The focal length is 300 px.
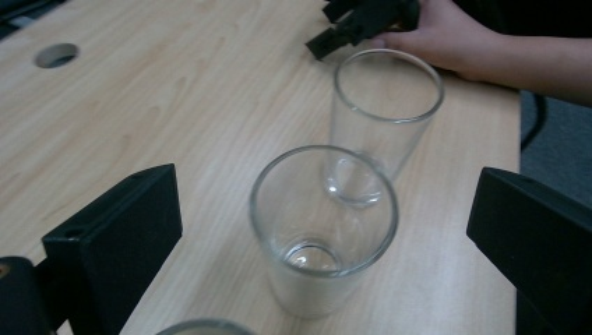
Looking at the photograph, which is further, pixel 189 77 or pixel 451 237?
pixel 189 77

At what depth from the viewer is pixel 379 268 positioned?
0.731ft

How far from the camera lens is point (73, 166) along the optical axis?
27.2 cm

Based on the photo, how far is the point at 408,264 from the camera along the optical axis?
0.737 feet

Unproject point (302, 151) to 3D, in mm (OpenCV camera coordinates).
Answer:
(3, -8, 145)

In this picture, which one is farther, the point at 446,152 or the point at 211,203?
the point at 446,152

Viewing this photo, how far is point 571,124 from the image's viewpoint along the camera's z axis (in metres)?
1.136

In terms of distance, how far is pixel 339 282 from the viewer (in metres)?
0.121

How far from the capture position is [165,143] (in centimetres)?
28.9

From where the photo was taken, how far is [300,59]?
1.185 ft

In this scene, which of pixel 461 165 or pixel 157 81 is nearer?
pixel 461 165

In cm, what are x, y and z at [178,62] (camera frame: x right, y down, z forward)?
(-14.0, -12.5, 35.8)

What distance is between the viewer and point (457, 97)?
326 mm

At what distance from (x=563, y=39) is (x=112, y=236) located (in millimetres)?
398

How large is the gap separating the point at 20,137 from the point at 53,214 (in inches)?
4.21

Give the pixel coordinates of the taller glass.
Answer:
[380, 119]

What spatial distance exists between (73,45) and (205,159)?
10.47 inches

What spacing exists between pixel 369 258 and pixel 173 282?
0.527ft

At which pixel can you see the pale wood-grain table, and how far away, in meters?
(173,105), 0.317 meters
